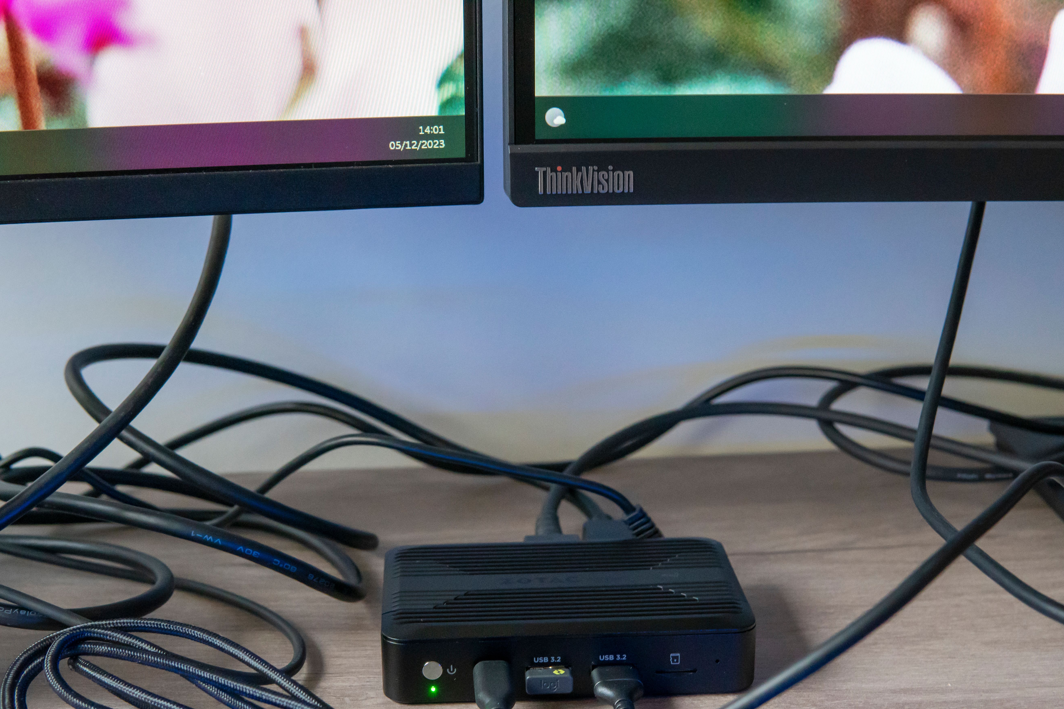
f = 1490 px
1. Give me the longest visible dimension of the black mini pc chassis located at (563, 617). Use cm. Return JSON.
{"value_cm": 11.4}
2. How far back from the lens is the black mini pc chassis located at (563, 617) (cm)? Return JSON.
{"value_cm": 45.8}
